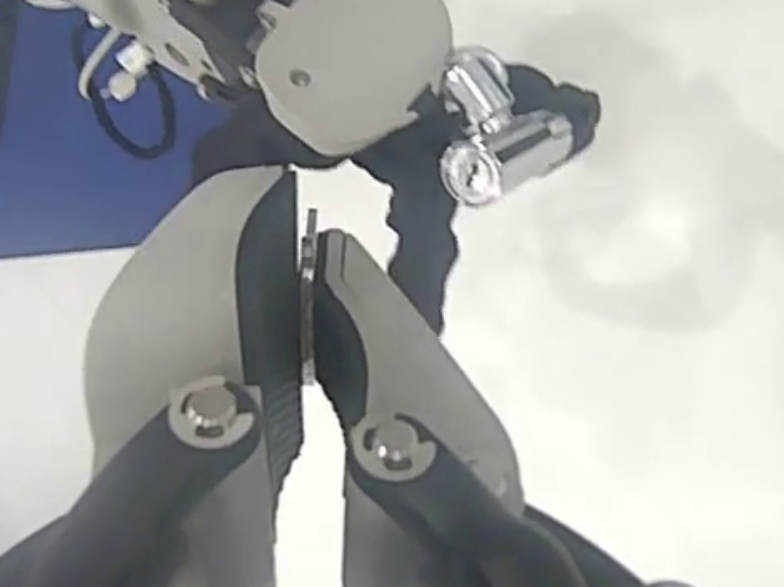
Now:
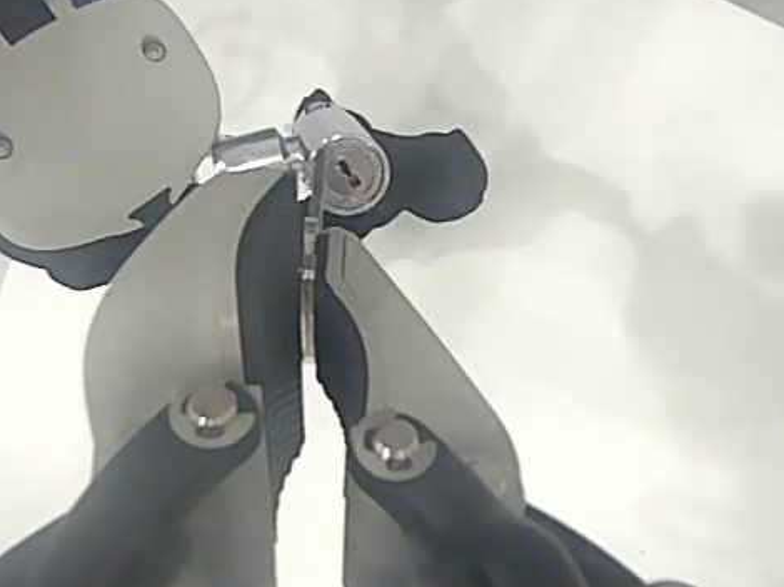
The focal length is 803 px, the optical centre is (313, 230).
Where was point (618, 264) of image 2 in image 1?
[732, 215]
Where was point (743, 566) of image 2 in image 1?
out of view
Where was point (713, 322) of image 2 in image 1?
out of view
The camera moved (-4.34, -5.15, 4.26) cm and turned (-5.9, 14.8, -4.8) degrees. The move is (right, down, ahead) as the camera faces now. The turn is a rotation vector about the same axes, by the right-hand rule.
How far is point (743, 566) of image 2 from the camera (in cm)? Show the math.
Same point in image 1: out of view, so can't triangulate
Estimated depth ≈ 35.3 cm
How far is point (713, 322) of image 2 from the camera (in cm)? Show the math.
Same point in image 1: out of view, so can't triangulate
Estimated depth ≈ 35.2 cm
